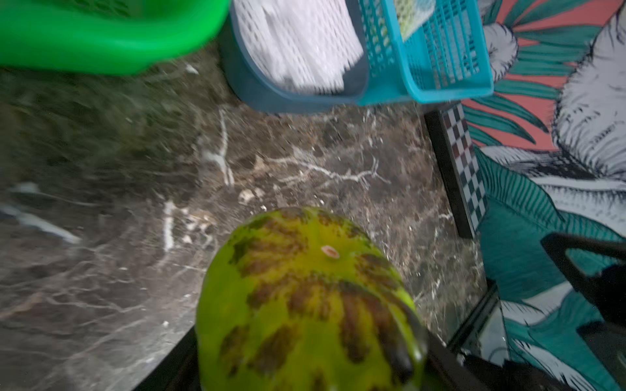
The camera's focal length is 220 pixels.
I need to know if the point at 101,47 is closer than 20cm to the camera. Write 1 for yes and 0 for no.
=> 1
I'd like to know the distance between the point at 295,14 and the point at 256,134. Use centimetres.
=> It comes to 10.8cm.
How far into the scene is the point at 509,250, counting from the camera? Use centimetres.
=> 59.0cm or so.
